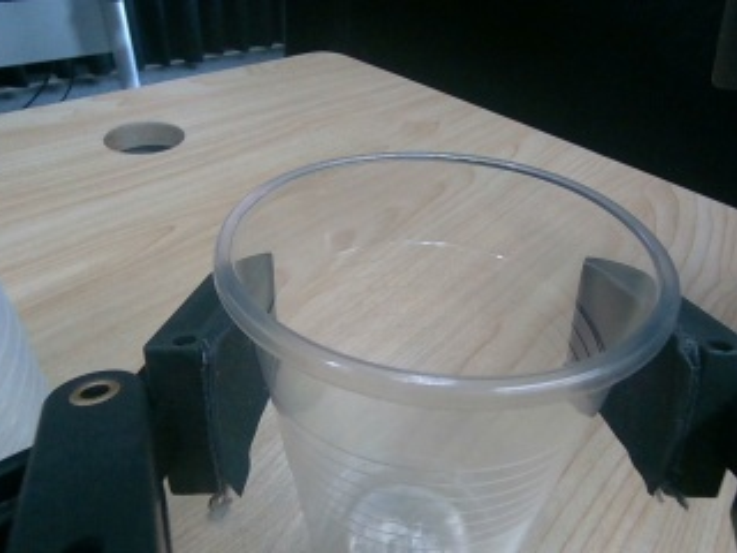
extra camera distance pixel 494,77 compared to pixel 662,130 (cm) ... 21
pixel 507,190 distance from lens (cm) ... 12
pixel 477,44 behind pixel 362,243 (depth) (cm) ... 106
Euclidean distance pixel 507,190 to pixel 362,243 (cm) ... 4
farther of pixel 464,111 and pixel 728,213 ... pixel 464,111
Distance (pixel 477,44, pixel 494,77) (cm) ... 9
